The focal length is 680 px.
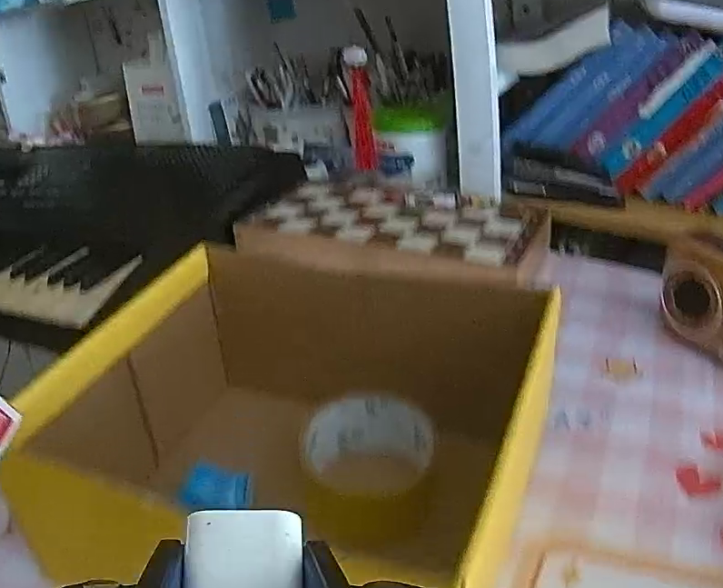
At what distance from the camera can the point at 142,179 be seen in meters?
0.80

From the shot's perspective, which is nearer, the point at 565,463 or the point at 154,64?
the point at 565,463

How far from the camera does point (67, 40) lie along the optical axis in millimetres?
1116

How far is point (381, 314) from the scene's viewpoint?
0.42 m

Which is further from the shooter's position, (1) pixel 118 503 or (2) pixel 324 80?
(2) pixel 324 80

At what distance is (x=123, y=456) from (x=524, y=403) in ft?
0.81

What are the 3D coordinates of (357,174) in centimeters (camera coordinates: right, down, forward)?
(-0.2, -14.1, 78.8)

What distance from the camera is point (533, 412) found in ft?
1.08

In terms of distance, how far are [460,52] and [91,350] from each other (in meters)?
0.46

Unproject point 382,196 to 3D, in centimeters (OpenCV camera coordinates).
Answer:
(2.4, -10.2, 71.0)

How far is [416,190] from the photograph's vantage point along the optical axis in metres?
0.72

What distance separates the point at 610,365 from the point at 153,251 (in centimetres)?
45.2

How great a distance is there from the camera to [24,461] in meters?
0.27

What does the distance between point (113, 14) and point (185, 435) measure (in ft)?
3.20

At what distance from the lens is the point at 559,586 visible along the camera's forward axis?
1.089 feet

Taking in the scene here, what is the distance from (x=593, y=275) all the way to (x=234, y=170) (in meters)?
0.41

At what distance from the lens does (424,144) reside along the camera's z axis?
2.553 feet

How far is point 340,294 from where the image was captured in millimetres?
427

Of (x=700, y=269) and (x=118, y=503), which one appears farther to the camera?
(x=700, y=269)

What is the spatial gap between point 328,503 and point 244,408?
0.465ft

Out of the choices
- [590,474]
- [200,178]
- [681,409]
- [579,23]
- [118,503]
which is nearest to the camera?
[118,503]

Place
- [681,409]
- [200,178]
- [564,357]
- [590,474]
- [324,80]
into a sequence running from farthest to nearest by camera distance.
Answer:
1. [324,80]
2. [200,178]
3. [564,357]
4. [681,409]
5. [590,474]

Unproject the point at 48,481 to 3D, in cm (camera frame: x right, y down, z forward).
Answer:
(-13.8, 8.2, 27.0)
